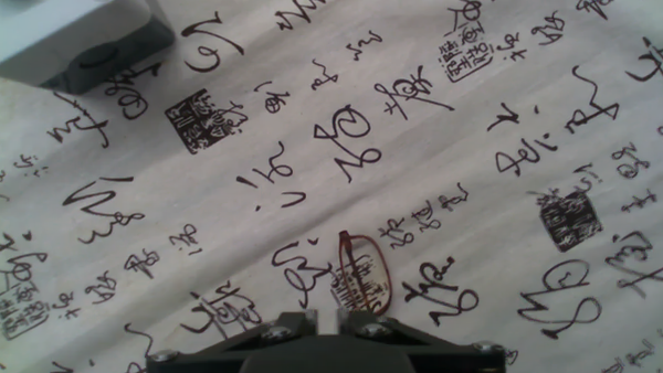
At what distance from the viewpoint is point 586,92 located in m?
0.301

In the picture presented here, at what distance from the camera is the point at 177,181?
0.300 meters

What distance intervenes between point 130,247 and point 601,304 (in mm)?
288

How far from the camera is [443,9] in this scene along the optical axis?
29.5 centimetres

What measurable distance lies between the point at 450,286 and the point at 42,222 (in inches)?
9.75

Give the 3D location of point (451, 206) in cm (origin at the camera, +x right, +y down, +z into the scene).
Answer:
(7.3, 1.2, 30.3)

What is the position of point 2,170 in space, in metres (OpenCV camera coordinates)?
(-0.194, -0.010, 0.298)

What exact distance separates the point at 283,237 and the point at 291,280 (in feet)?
0.088

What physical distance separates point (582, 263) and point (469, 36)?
154 mm

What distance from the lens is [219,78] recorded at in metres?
0.296

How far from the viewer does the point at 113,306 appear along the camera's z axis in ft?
0.993

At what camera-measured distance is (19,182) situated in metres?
0.298

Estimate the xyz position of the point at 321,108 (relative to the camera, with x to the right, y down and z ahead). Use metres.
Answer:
(-0.006, -0.047, 0.299)

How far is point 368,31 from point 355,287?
0.155m

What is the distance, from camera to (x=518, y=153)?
30.2 cm

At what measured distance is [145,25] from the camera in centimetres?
25.6

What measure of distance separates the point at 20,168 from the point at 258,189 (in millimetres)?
140

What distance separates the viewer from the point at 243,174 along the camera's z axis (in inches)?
11.83
